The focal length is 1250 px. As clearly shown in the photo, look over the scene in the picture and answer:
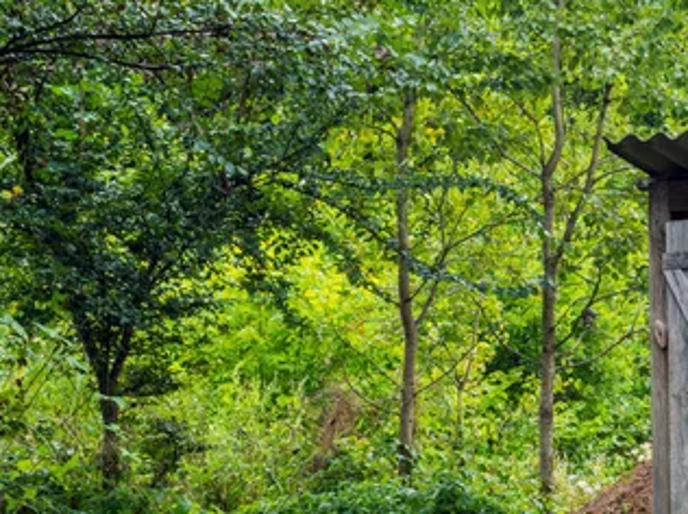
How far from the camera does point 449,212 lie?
412 inches

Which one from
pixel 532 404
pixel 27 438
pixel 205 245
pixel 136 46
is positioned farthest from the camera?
pixel 532 404

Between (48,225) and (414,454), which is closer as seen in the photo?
(48,225)

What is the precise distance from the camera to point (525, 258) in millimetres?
11133

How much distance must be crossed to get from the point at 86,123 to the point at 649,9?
15.2ft

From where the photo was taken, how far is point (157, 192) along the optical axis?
7.28 m

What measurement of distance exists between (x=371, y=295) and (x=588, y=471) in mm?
3924

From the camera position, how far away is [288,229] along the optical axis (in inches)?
311

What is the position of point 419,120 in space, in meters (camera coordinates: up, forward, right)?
(1.10, 10.15, 0.61)

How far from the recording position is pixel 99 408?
7.64m

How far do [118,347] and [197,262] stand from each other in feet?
2.49

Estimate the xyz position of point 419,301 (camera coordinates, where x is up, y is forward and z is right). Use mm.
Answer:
(-432, 12094, 728)

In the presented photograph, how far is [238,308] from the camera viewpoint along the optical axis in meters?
13.4

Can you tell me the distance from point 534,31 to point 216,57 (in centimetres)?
426

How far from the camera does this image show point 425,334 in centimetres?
1178

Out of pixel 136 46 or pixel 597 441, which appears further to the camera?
pixel 597 441

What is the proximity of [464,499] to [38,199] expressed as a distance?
3.85 m

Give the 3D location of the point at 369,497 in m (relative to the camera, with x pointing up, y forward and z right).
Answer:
(-1.78, 9.25, 0.19)

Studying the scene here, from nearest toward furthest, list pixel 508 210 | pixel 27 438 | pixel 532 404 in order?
pixel 27 438 → pixel 508 210 → pixel 532 404

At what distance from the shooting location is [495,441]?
14.3 metres

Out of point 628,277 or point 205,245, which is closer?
point 205,245

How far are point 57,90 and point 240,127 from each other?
1.29 metres

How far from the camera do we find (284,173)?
7575 millimetres
